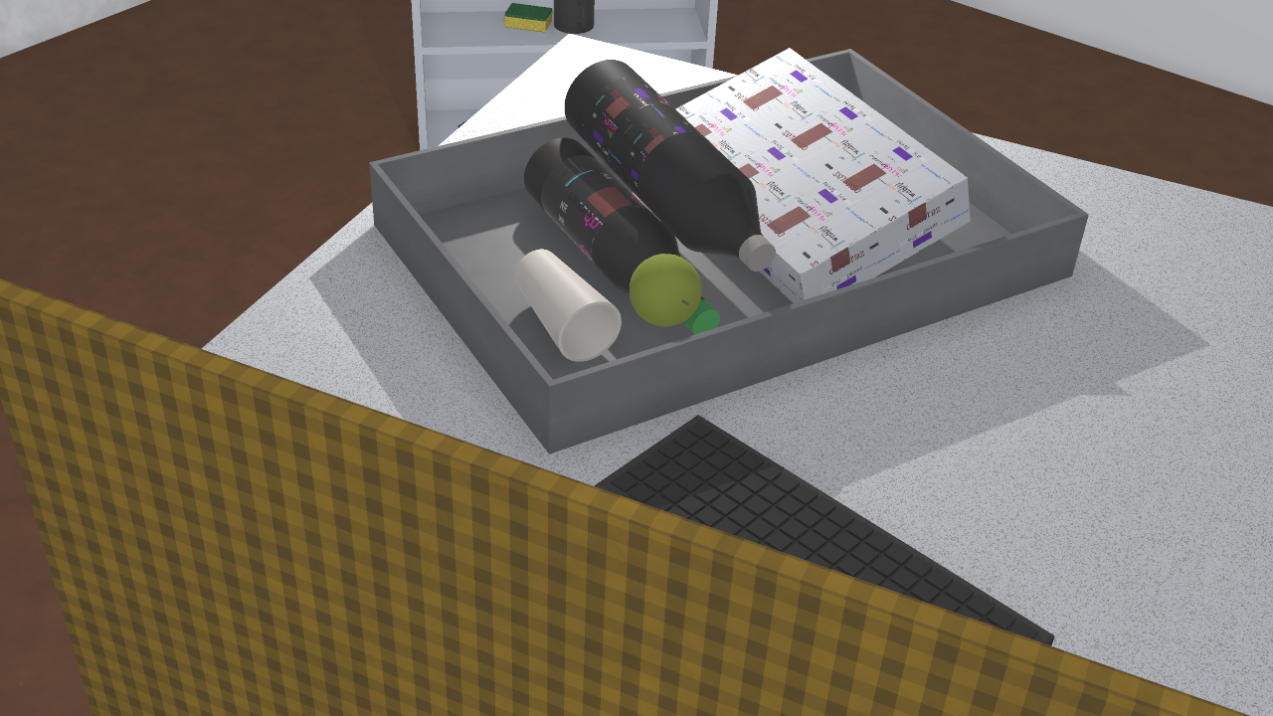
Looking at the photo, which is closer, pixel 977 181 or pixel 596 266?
pixel 596 266

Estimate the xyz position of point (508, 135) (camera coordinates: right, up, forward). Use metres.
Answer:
(-0.134, 0.233, 1.553)

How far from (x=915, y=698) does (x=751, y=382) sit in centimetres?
48.9

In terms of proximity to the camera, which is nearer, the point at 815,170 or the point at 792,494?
the point at 792,494

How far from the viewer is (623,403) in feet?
4.203

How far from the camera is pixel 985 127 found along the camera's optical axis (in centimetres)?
347.0

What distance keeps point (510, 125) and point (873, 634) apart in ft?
3.201

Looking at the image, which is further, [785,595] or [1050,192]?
[1050,192]

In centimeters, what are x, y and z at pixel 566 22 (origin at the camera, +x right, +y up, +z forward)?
(-15.0, 72.0, 317.8)

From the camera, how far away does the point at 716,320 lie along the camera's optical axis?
4.475 feet

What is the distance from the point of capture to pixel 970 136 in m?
1.586

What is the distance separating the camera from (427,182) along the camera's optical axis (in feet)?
5.034

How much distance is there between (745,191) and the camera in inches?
54.45

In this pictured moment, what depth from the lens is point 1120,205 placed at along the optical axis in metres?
1.630

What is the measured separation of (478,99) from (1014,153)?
189.4cm

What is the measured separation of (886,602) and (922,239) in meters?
0.646

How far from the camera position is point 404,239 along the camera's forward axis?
1461 millimetres
